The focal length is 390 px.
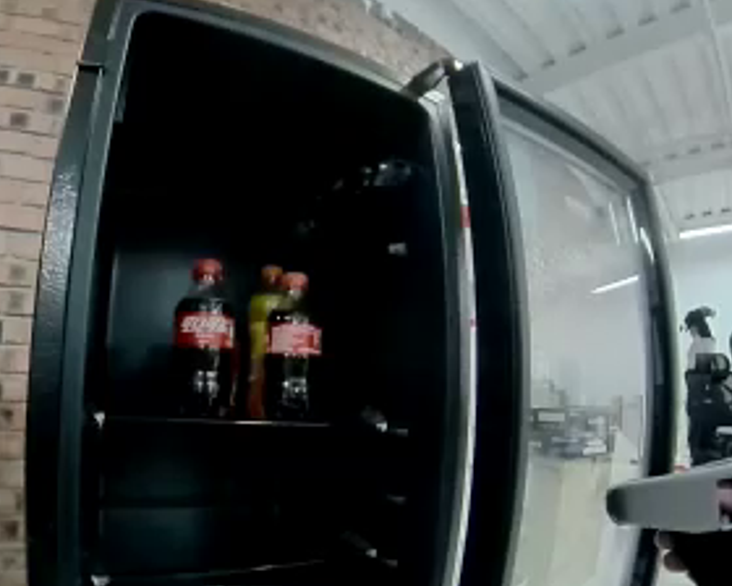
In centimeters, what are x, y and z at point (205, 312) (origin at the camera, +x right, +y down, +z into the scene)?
(-20.2, 2.0, 48.1)

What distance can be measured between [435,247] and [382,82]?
18.1 centimetres

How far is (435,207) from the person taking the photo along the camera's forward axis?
0.436 meters

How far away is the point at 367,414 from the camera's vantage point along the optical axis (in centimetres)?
44.5

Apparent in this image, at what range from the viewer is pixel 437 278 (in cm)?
41.8

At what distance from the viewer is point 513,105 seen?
0.465 m

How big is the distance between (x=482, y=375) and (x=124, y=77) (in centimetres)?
38.8

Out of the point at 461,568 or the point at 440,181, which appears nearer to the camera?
the point at 461,568

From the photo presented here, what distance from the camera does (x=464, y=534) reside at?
0.356 meters

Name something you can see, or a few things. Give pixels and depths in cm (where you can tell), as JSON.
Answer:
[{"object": "shelf", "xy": [239, 419]}, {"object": "open fridge", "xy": [158, 511], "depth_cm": 44.2}, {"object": "yellow bottle", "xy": [260, 325]}, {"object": "black fridge", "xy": [74, 330], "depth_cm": 19.3}, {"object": "dark soda bottle", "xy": [205, 341], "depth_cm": 47.4}]

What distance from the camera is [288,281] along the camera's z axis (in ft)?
1.431

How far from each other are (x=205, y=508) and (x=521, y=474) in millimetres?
435

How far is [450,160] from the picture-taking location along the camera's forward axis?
0.455 meters

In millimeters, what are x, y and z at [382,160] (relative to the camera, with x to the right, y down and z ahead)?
(23, -146, 463)

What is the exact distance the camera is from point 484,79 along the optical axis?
43.0 centimetres

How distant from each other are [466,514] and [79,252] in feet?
1.315
